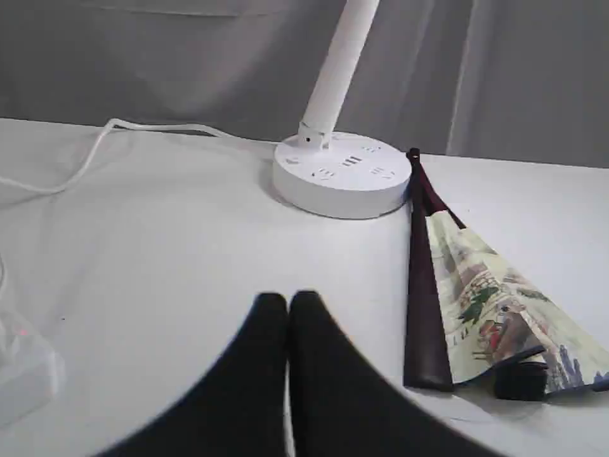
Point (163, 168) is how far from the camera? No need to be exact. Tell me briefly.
Approximately 626 mm.
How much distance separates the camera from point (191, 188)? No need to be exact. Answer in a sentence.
It's about 592 mm away.
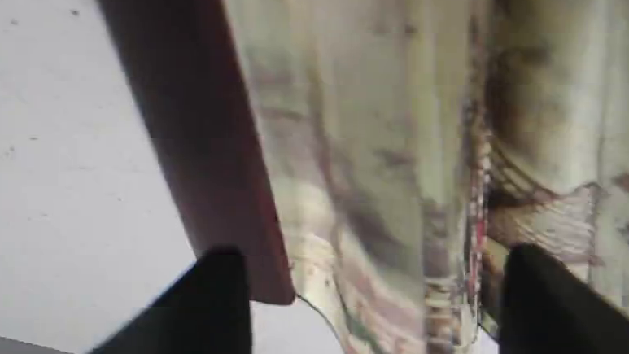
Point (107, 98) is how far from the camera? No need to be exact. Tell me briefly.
Approximately 149 mm.
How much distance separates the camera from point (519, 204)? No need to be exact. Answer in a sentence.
It's about 138 mm away.
